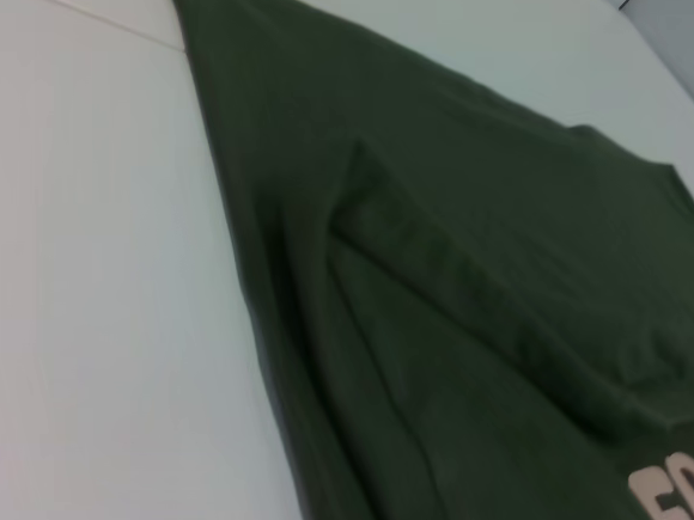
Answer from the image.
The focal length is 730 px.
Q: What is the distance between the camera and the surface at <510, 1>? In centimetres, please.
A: 76.3cm from the camera.
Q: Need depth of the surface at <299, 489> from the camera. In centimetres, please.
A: Looks like 22.2cm.
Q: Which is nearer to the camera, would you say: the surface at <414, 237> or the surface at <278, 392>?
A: I'd say the surface at <278, 392>.
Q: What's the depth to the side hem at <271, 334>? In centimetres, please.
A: Looks like 25.6cm.
